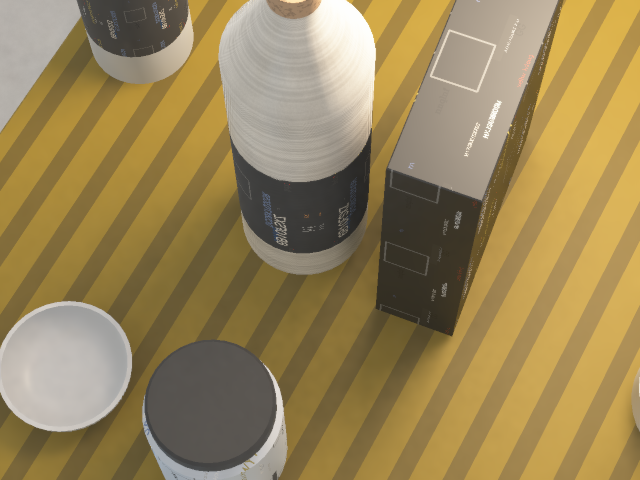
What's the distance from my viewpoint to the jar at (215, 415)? 88.1 centimeters from the camera.
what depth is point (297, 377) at 100.8 centimeters or so.
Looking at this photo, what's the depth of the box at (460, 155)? Looks like 81.8 centimeters.
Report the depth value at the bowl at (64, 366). Its depth is about 100.9 centimeters.
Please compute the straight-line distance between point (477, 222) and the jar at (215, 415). Roughly 19.3 centimeters.
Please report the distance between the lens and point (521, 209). About 105.4 centimeters from the camera.
